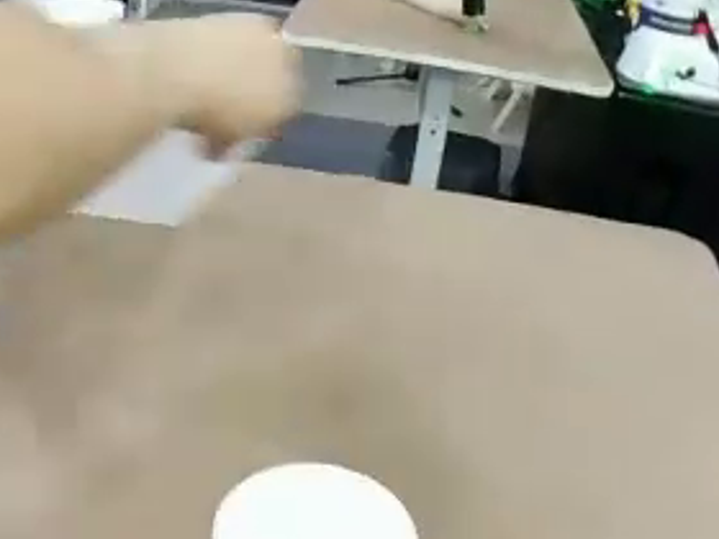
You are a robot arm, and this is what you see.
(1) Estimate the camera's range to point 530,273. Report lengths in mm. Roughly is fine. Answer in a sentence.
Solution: The distance between the lens and point 530,273 is 705 millimeters.
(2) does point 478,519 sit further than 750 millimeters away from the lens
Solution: No
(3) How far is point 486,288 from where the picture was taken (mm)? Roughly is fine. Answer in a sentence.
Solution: Looking through the camera, point 486,288 is about 678 millimeters away.
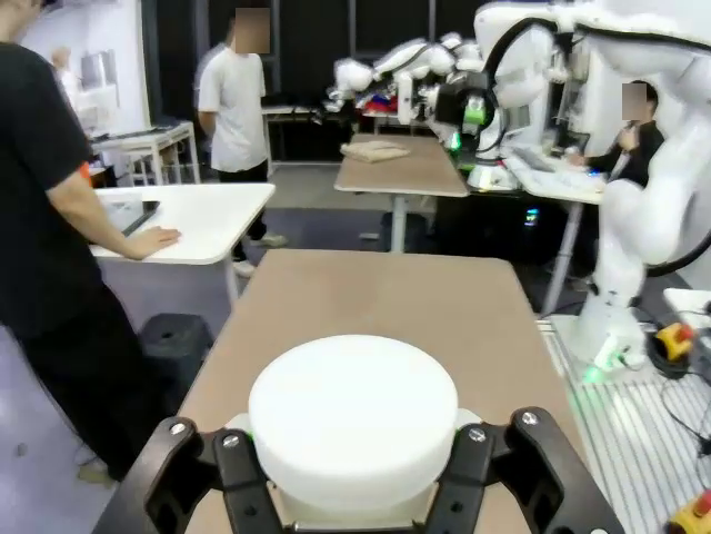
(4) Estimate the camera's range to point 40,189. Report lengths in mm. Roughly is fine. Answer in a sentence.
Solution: The distance between the lens and point 40,189 is 681 millimeters.
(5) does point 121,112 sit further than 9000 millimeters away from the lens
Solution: No
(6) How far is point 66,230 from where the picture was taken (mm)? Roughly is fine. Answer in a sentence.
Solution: Looking through the camera, point 66,230 is about 786 millimeters away.
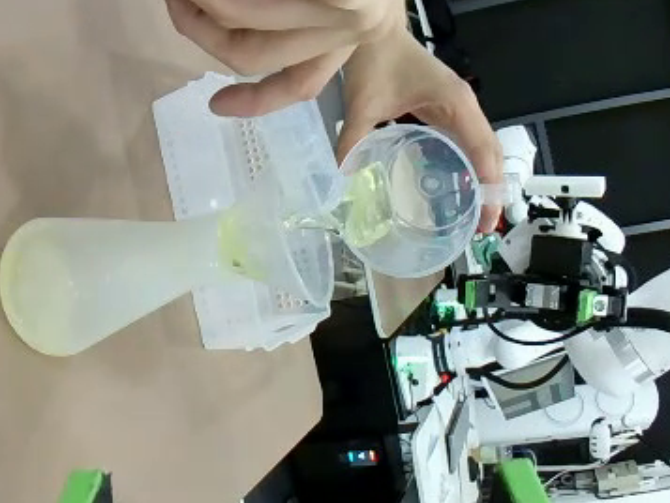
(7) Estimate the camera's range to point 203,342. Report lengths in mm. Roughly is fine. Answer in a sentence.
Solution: The distance between the lens and point 203,342 is 688 millimeters.
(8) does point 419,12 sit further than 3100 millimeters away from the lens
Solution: Yes
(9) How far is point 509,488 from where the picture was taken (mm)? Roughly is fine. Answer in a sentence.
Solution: Looking through the camera, point 509,488 is about 143 millimeters away.
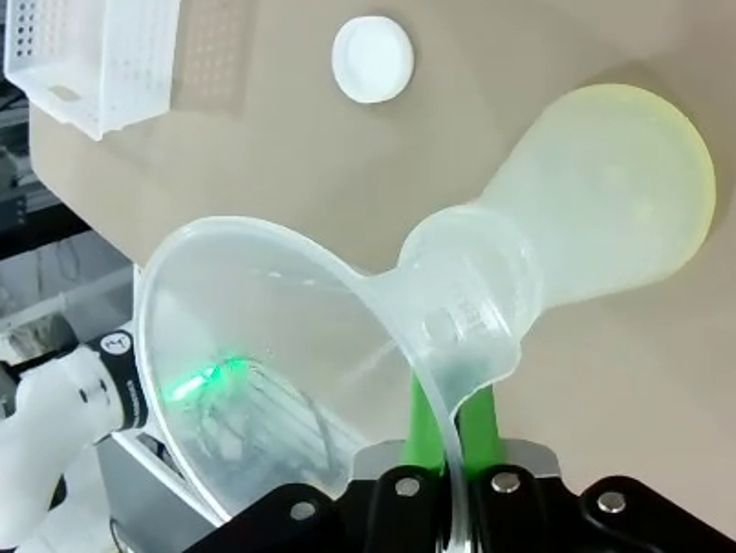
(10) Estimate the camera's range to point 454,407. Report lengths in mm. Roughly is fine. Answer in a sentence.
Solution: The distance between the lens and point 454,407 is 137 millimeters.
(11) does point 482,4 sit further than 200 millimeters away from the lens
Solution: Yes
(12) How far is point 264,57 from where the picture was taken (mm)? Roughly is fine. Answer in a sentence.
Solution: Looking through the camera, point 264,57 is about 452 millimeters away.
